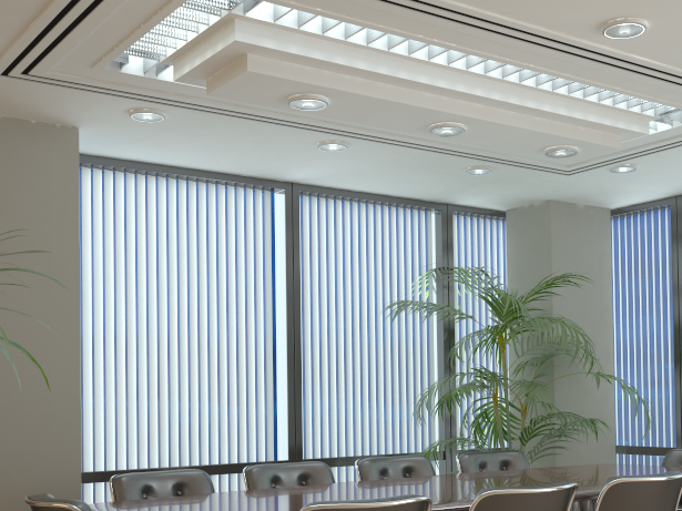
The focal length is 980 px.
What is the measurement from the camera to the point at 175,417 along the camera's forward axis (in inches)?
294

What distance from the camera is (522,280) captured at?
905cm

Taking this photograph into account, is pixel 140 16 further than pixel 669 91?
No

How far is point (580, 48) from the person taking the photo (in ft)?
16.6

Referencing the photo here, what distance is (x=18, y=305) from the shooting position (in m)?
6.22

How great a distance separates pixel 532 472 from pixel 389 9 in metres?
3.30

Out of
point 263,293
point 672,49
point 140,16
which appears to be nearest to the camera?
point 140,16

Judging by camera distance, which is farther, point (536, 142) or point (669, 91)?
point (536, 142)

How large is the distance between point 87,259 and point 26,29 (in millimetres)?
2622

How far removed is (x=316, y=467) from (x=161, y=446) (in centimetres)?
155

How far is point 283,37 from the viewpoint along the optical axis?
4884mm

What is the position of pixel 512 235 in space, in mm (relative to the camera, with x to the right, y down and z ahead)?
(1623, -189, 9223)

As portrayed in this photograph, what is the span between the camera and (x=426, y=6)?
14.9 ft

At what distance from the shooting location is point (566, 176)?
787cm

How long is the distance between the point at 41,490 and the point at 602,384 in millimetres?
5148

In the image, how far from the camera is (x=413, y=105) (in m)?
5.44

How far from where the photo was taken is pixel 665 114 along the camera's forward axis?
6.25 metres

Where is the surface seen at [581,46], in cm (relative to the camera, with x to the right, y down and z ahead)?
(121, -105, 500)

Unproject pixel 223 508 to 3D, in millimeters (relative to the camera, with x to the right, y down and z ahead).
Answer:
(-570, 1218, 4673)

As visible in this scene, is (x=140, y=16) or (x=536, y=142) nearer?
(x=140, y=16)

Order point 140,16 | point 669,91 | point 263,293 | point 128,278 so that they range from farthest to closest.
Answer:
point 263,293 > point 128,278 > point 669,91 > point 140,16

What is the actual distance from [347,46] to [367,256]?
3729 millimetres

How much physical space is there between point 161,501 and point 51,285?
189 cm
